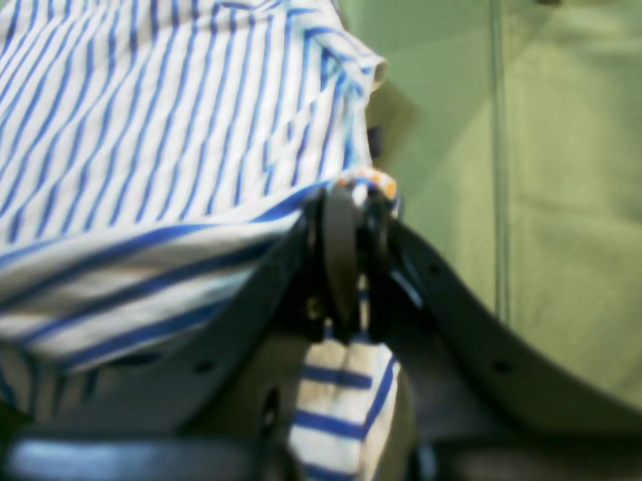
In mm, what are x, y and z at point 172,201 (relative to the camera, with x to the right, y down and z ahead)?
(-107, -28, 277)

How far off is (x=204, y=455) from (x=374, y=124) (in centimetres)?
27.9

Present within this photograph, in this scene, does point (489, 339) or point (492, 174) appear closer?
point (489, 339)

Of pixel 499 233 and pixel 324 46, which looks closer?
pixel 499 233

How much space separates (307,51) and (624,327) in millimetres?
322

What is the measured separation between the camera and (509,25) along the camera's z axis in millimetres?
323

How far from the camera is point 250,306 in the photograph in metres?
0.076

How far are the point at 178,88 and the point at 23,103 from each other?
13.9 centimetres

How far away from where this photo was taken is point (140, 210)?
27.7 cm

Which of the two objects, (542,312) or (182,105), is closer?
(542,312)

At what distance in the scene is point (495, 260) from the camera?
0.743ft

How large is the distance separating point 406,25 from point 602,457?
1.253ft

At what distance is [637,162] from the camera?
0.240 metres

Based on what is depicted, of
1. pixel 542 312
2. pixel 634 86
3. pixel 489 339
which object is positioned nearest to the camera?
pixel 489 339

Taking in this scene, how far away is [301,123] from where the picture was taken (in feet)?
0.967

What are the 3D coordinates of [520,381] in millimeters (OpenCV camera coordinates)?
(30, 21, 52)

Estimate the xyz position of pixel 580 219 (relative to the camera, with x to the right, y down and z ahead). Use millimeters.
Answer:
(175, -14, 230)

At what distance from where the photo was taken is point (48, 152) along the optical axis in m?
0.319

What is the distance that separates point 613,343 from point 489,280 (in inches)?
3.02

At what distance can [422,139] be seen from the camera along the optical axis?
0.277m

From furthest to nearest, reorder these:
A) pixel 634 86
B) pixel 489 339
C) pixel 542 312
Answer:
pixel 634 86, pixel 542 312, pixel 489 339

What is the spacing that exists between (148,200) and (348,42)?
0.695ft

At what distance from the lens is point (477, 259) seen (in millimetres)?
229
